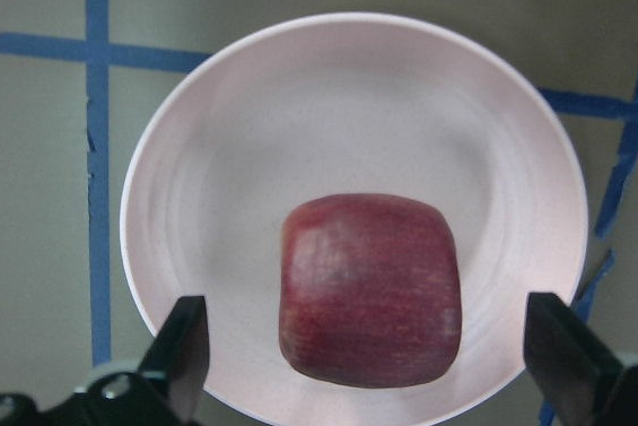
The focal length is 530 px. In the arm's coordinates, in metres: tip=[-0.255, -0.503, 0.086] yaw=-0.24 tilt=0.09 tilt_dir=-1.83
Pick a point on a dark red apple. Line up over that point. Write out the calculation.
Dark red apple: pixel (370, 319)
Spot straight below the gripper: (362, 284)
Gap right in the image ~ 0.003 m
Gap up in the image ~ -0.011 m
Image right, in the arm's axes = (cos(yaw), sin(yaw)) = (cos(-0.24), sin(-0.24)) = (0.971, -0.238)
Image up, in the arm's axes = (-sin(yaw), cos(yaw)) = (0.238, 0.971)
Move = gap right * image right + gap up * image up = 0.003 * (0.971, -0.238) + (-0.011) * (0.238, 0.971) = (0.000, -0.011) m
Goal = tip + move = (-0.255, -0.503) + (0.000, -0.011) = (-0.255, -0.514) m
Length of the move = sqrt(0.000**2 + (-0.011)**2) = 0.011 m
Lined up before moving (within 0.02 m)? 0.011 < 0.02, so yes
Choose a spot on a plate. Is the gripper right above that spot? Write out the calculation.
Plate: pixel (321, 105)
Spot straight below the gripper: (362, 284)
Gap right in the image ~ -0.015 m
Gap up in the image ~ 0.049 m
Image right, in the arm's axes = (cos(yaw), sin(yaw)) = (cos(-0.24), sin(-0.24)) = (0.971, -0.238)
Image up, in the arm's axes = (-sin(yaw), cos(yaw)) = (0.238, 0.971)
Move = gap right * image right + gap up * image up = -0.015 * (0.971, -0.238) + 0.049 * (0.238, 0.971) = (-0.003, 0.051) m
Goal = tip + move = (-0.255, -0.503) + (-0.003, 0.051) = (-0.258, -0.452) m
Length of the move = sqrt((-0.003)**2 + 0.051**2) = 0.051 m
Lined up (within 0.02 m)? 0.051 >= 0.02, so no
